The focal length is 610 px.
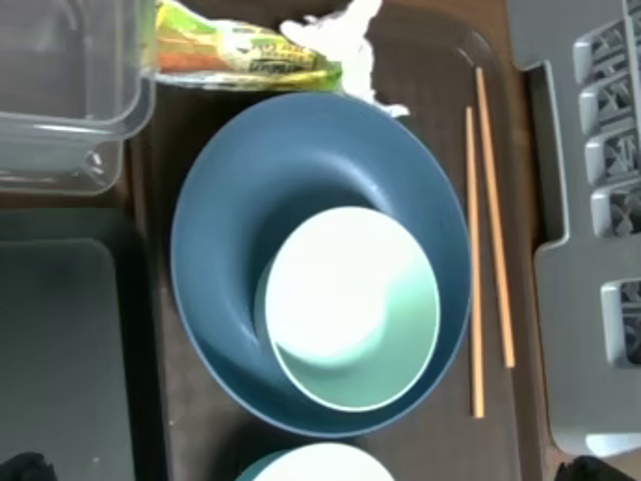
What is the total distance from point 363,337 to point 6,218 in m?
0.22

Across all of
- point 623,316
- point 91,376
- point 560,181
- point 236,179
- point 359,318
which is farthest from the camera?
point 560,181

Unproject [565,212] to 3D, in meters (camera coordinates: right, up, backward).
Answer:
(0.190, 0.021, -0.476)

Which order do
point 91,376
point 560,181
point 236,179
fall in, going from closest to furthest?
point 91,376
point 236,179
point 560,181

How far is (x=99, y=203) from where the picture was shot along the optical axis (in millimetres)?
334

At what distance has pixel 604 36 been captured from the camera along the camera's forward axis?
459mm

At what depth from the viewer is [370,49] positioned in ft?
1.38

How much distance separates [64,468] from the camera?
30.6 cm

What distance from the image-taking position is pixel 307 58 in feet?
1.28

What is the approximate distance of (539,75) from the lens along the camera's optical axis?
503mm

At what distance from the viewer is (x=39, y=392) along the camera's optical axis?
0.31m

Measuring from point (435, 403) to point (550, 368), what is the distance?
0.12 metres

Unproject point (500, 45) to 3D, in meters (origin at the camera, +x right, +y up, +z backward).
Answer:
(0.151, 0.163, -0.521)

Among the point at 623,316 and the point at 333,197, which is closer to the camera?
the point at 333,197

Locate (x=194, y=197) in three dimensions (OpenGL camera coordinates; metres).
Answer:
(-0.069, 0.023, -0.330)

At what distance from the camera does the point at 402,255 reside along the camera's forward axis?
385mm

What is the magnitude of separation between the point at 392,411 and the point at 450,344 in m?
0.06

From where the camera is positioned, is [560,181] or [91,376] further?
[560,181]

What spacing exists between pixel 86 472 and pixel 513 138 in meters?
0.40

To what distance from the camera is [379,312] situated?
400mm

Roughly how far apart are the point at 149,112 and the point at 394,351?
0.21 meters

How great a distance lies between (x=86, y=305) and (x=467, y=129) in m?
0.31

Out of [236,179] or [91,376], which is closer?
[91,376]
